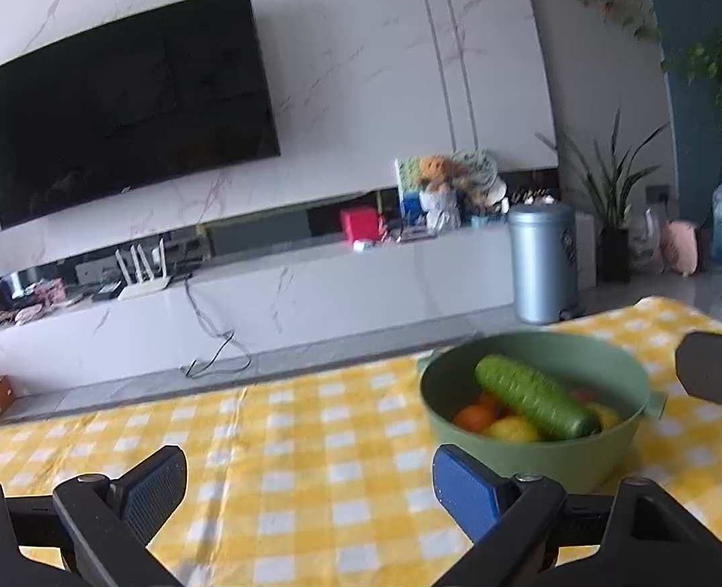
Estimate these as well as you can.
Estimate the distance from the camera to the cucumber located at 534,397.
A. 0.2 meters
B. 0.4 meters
B

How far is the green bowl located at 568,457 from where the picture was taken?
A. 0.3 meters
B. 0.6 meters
A

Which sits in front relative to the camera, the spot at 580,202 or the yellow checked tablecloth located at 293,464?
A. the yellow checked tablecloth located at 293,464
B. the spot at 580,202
A

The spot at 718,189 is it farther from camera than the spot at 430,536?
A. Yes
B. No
A

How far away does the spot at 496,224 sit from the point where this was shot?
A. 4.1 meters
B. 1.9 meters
B

